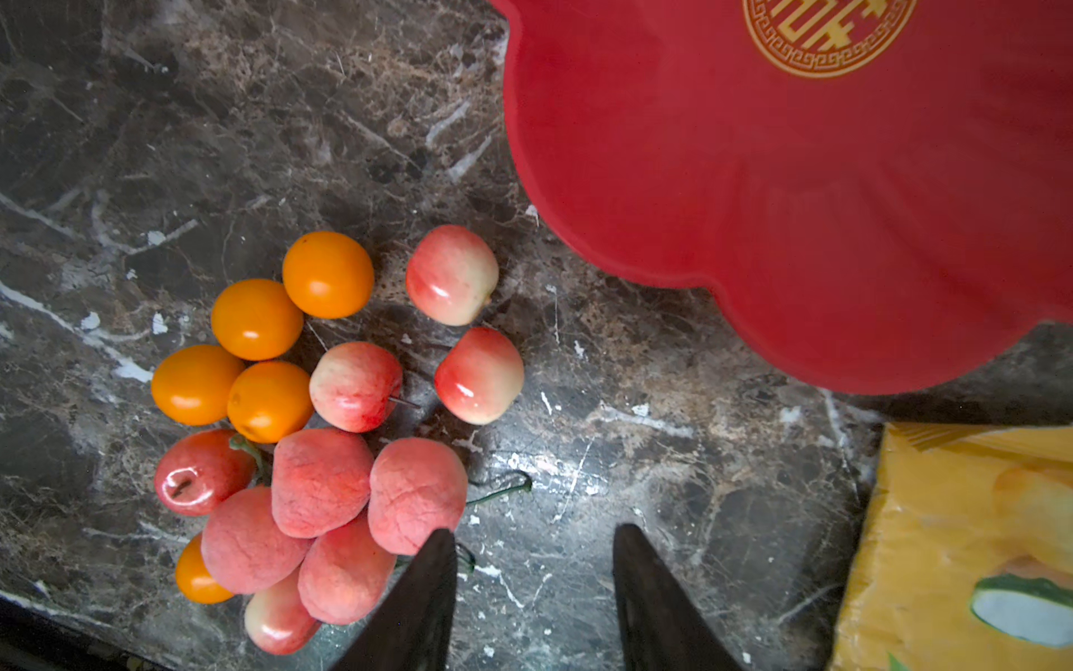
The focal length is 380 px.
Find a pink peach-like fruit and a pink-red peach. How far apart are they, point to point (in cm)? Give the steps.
Pink peach-like fruit: at (452, 269), depth ~ 13.3 cm
Pink-red peach: at (322, 464), depth ~ 14.9 cm
Difference in the image plane ~ 8.9 cm
Depth difference = 14.9 - 13.3 = 1.6 cm
Total distance = sqrt(difference in the image plane**2 + depth difference**2) = sqrt(8.9**2 + 1.6**2) = 9.0 cm
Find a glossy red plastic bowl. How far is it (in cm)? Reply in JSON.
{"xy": [844, 183], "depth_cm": 14.2}
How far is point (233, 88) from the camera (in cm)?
16.6
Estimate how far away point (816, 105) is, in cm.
14.1
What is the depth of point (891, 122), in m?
0.14
